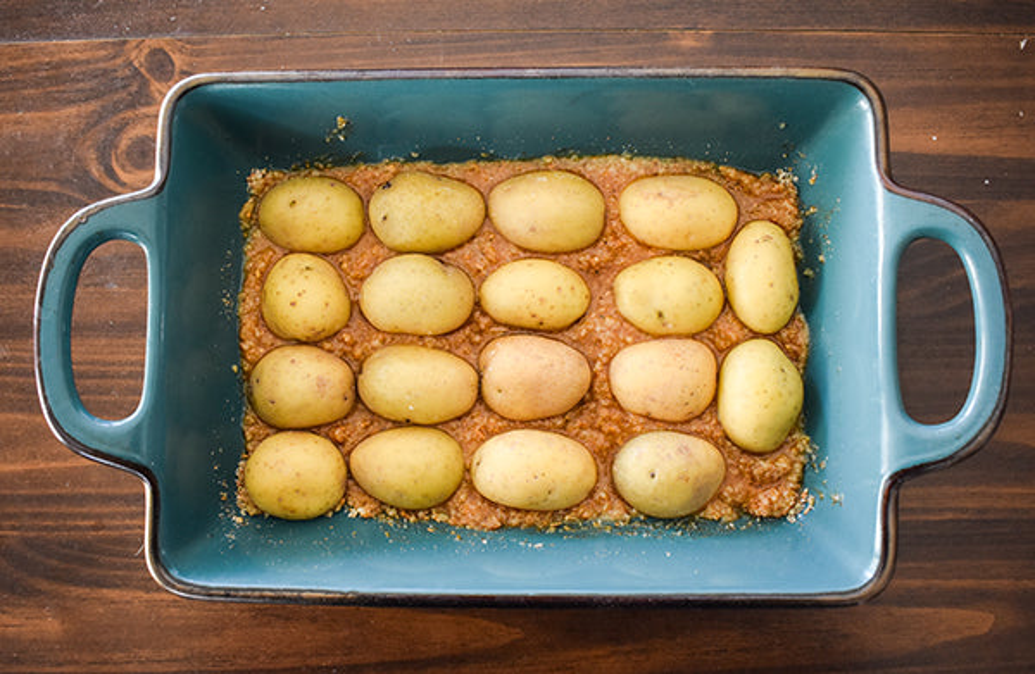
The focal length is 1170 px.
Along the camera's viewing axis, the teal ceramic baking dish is 480 mm out.
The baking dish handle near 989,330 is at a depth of 427 mm.
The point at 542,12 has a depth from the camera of 509 mm.
